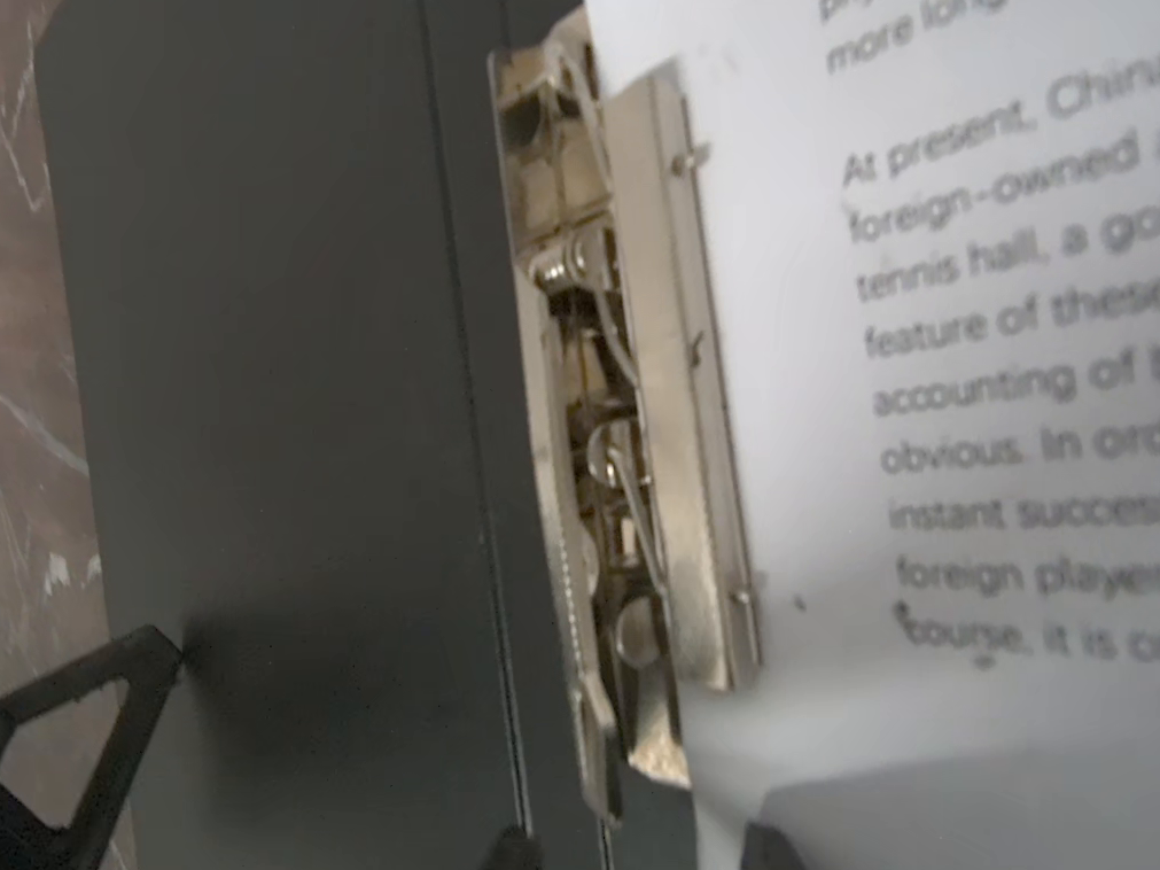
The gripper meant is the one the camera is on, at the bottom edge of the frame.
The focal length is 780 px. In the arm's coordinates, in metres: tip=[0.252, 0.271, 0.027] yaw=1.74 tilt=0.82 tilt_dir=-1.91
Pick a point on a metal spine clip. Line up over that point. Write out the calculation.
Metal spine clip: pixel (632, 456)
Spot straight below the gripper: (689, 815)
Gap right in the image: about -0.008 m
Gap up in the image: about 0.045 m
Image right, in the arm's axes = (cos(yaw), sin(yaw)) = (cos(1.74), sin(1.74)) = (-0.168, 0.986)
Image up, in the arm's axes = (-sin(yaw), cos(yaw)) = (-0.986, -0.168)
Move = gap right * image right + gap up * image up = -0.008 * (-0.168, 0.986) + 0.045 * (-0.986, -0.168) = (-0.043, -0.015) m
Target = tip + move = (0.252, 0.271) + (-0.043, -0.015) = (0.209, 0.256) m
Length of the move = sqrt((-0.043)^2 + (-0.015)^2) = 0.046 m
Lined up already (within 0.02 m)? 0.046 >= 0.02, so no
